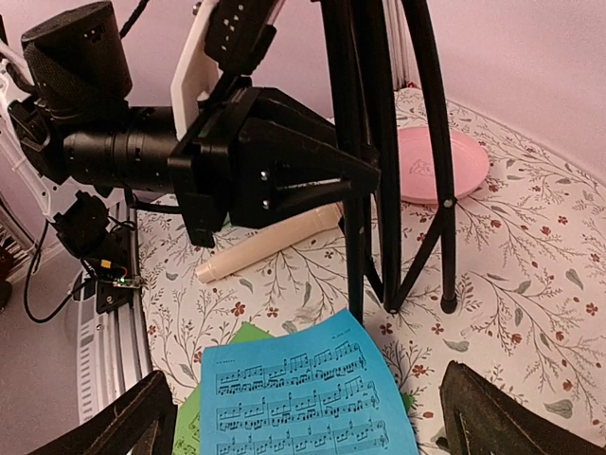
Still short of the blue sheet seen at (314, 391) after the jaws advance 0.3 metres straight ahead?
nope
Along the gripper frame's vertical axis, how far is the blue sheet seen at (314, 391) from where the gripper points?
down 0.183 metres
